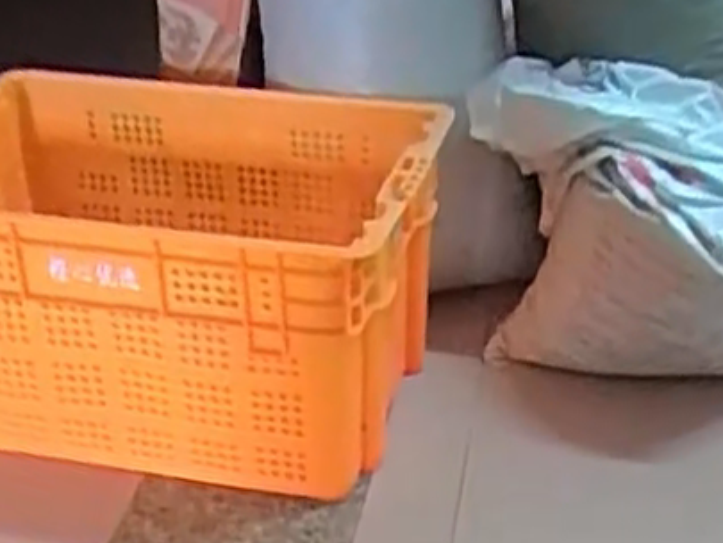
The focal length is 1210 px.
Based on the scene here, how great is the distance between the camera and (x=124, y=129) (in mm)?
1585

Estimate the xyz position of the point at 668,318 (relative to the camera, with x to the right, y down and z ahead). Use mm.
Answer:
(380, 59, 1487)

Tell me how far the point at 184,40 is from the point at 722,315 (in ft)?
2.655

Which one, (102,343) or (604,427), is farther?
(604,427)

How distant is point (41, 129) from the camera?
65.50 inches

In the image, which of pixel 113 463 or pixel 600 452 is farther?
pixel 600 452

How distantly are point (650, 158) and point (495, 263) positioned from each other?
0.347 m

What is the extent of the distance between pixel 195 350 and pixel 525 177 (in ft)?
2.042

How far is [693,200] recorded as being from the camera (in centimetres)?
143.8

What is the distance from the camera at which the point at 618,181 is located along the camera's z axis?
1469 mm

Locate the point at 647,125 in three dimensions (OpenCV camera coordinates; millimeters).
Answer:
(368, -187, 1552)

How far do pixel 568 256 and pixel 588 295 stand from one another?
0.057 m

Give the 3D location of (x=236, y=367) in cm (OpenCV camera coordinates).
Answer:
(-13.2, 10.1, 128.6)

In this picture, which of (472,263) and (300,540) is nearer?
(300,540)

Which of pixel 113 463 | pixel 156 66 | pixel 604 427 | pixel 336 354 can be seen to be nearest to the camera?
pixel 336 354

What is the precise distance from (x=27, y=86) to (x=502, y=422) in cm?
77.6

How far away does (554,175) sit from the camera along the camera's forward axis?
1686mm

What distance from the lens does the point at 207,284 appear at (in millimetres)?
1228

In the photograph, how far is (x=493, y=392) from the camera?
5.384ft

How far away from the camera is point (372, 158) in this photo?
1.602m

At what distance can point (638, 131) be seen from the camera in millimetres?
1569

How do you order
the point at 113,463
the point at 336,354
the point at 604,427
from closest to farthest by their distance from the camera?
the point at 336,354 → the point at 113,463 → the point at 604,427

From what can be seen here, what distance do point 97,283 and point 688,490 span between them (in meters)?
0.844
